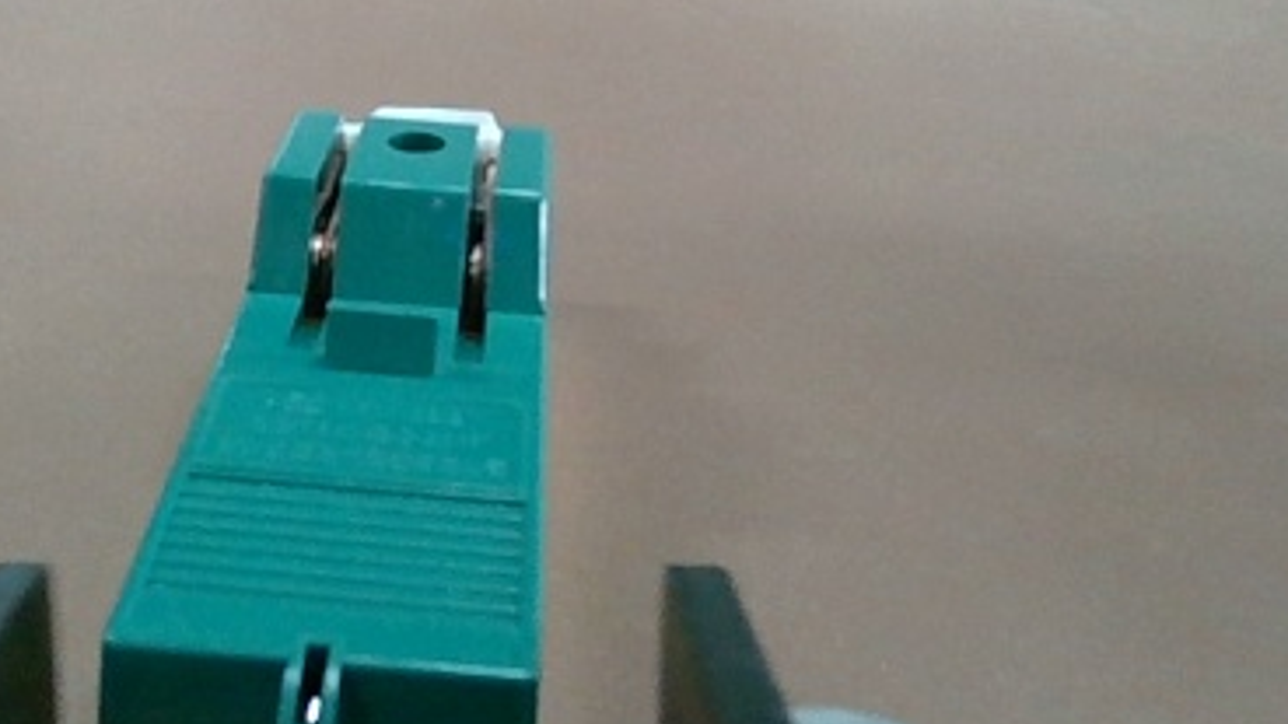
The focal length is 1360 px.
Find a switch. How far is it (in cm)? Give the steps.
Position in the image: (355, 522)
Edges: (167, 483), (545, 501)
Span in pixels = √((545 - 167)² + (501 - 483)²) = 378 px
Real span ≈ 4.3 cm
Depth = focal length · real span / span in pixels = 1360 · 4.3 / 378 = 15.5 cm
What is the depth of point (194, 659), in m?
0.13
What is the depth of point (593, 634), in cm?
17.8
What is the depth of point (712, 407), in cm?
23.1
